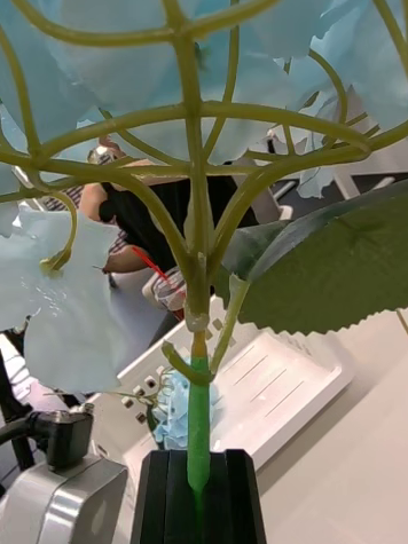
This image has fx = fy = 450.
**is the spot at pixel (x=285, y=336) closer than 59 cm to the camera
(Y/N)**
N

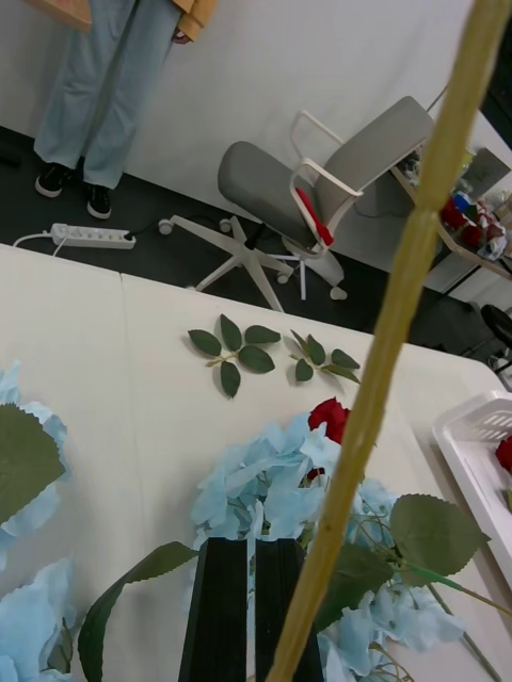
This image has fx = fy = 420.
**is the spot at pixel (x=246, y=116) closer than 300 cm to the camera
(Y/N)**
Y

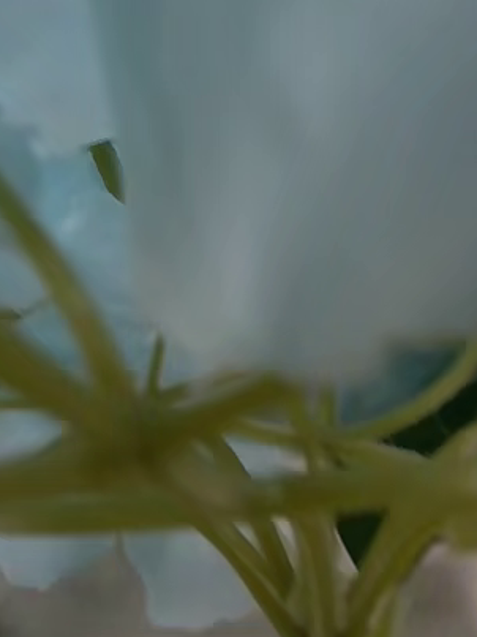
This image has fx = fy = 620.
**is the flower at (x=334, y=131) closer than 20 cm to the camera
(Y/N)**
Y

